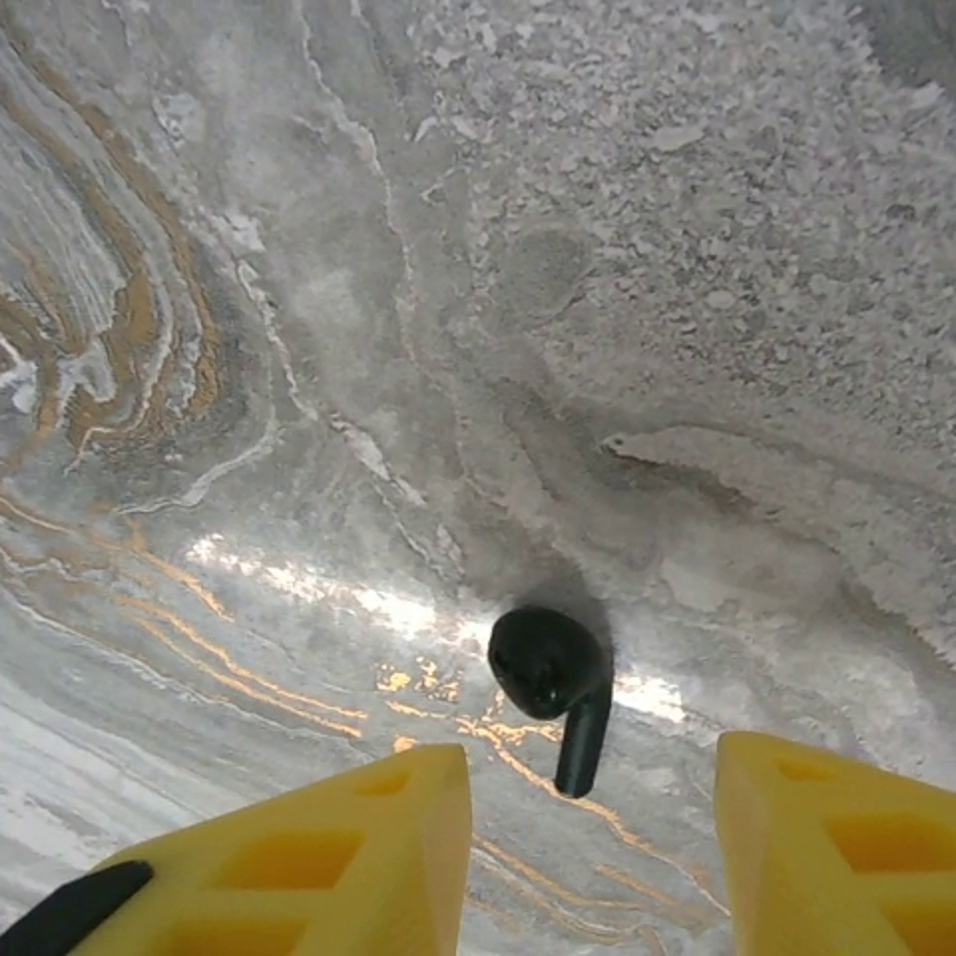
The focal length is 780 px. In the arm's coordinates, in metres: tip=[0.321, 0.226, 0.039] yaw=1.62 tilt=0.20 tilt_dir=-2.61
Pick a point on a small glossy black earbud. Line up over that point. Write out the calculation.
Small glossy black earbud: at (550, 666)
Going straight down, the gripper lands at: (603, 681)
Error right in the picture ≈ -0.007 m
Error up in the picture ≈ 0.005 m
Picture right, in the arm's axes = (cos(yaw), sin(yaw)) = (cos(1.62), sin(1.62)) = (-0.049, 0.999)
Picture up, in the arm's axes = (-sin(yaw), cos(yaw)) = (-0.999, -0.049)
Move = error right * picture right + error up * picture up = -0.007 * (-0.049, 0.999) + 0.005 * (-0.999, -0.049) = (-0.005, -0.007) m
New position = tip + move = (0.321, 0.226) + (-0.005, -0.007) = (0.316, 0.219) m
Length of the move = sqrt((-0.005)^2 + (-0.007)^2) = 0.009 m
Lined up already (within 0.02 m)? 0.009 < 0.02, so yes
